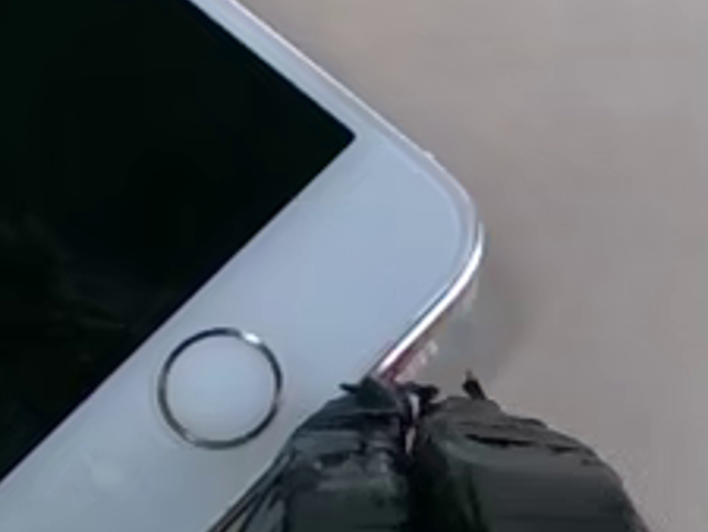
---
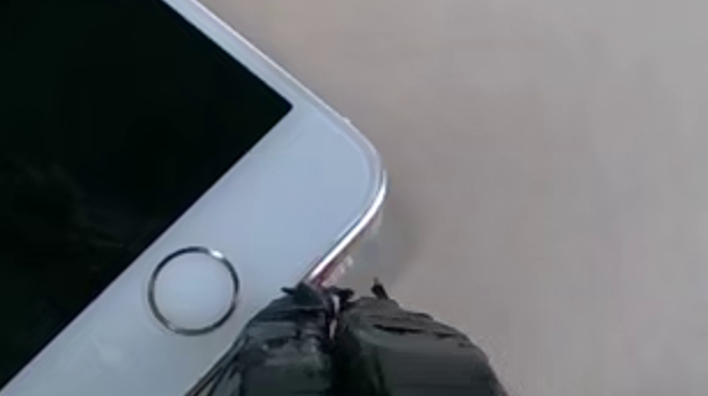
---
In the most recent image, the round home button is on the left.
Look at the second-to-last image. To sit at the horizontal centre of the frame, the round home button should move right.
